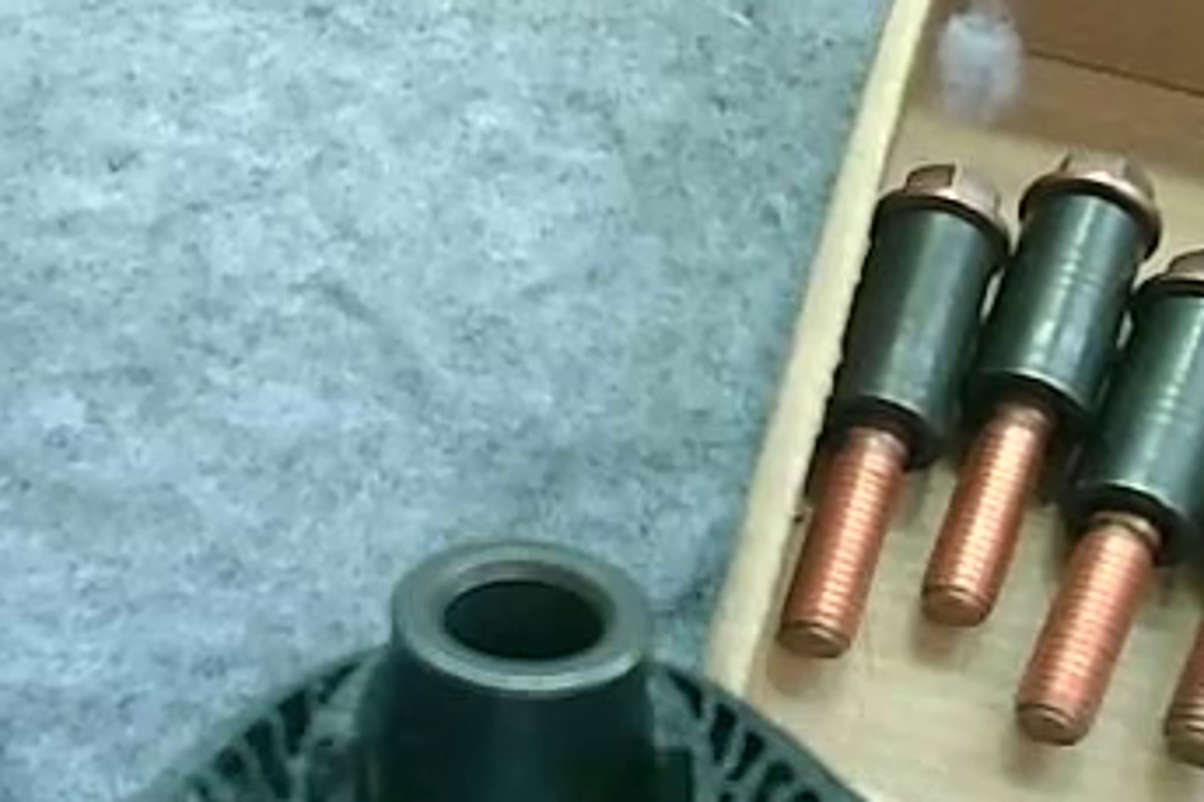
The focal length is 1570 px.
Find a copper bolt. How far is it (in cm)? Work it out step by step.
Position in the image: (862, 474)
Endpoints: (808, 656), (877, 428)
Apparent size = sqrt((877 - 808)**2 + (656 - 428)**2) = 238 px
Actual size ~ 3.2 cm
Depth = focal length * actual size / apparent size = 1570 * 3.2 / 238 = 21.1 cm
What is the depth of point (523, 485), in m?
0.22
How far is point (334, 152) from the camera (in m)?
0.24
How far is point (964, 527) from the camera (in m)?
0.20
